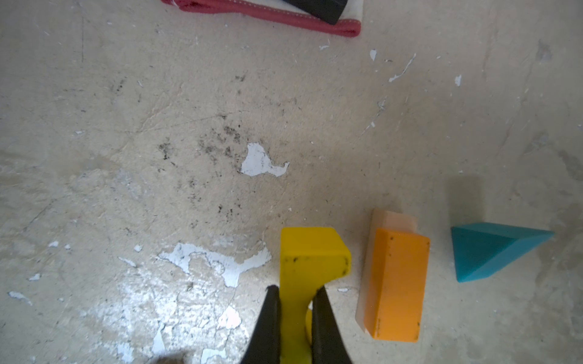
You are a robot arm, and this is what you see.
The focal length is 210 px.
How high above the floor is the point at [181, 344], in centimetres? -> 0.0
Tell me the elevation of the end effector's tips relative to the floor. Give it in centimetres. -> 4.5
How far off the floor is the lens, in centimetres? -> 13.9
